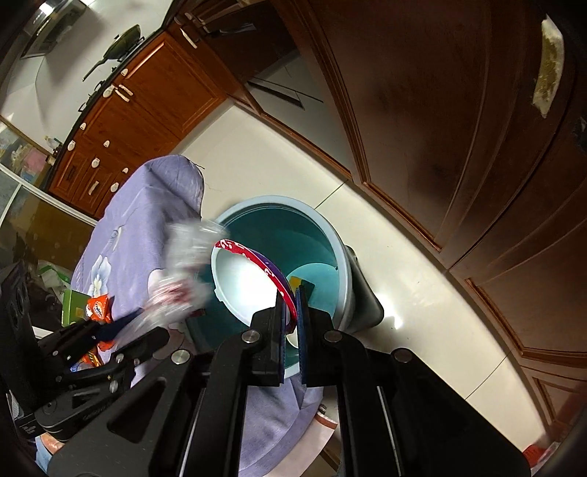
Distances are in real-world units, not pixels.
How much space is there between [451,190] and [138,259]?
0.49 metres

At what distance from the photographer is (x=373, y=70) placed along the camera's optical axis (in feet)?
0.70

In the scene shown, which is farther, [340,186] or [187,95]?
[187,95]

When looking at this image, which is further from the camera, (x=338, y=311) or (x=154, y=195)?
(x=154, y=195)

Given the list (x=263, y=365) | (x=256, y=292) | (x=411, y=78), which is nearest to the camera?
(x=263, y=365)

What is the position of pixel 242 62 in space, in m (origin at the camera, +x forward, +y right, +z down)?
(0.535, -0.148, -0.541)

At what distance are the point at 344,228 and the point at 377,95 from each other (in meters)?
0.50

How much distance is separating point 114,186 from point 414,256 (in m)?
1.71

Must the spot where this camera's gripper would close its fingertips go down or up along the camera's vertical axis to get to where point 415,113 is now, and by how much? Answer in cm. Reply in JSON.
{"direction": "up", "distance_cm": 18.9}

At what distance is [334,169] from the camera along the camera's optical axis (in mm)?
807

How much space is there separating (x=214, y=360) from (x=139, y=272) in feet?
0.97

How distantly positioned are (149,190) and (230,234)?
20.9 centimetres

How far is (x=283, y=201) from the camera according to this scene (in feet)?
0.92

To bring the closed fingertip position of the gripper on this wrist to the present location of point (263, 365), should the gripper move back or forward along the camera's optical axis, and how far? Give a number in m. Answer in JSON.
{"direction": "back", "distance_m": 0.063}

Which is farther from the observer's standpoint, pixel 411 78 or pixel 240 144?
pixel 240 144

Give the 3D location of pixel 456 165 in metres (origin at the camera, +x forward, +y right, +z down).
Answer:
(0.219, 0.212, -0.090)

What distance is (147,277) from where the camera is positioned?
26.5 centimetres

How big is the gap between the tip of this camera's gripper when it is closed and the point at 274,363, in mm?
63

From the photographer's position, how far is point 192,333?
0.24m

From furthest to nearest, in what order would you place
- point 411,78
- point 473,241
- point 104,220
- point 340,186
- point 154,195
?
point 340,186 > point 104,220 > point 154,195 > point 473,241 > point 411,78

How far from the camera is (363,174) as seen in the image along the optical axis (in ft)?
1.79

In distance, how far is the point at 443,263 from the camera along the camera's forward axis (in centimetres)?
46.1

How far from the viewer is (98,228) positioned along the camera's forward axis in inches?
18.32

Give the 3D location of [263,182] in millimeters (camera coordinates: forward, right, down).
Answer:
(939, -112, -228)

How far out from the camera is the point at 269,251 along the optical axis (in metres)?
0.41

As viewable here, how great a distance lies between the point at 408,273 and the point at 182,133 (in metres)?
1.48

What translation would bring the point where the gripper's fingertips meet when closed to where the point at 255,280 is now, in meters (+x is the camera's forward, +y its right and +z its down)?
(0.008, -0.023, -0.009)
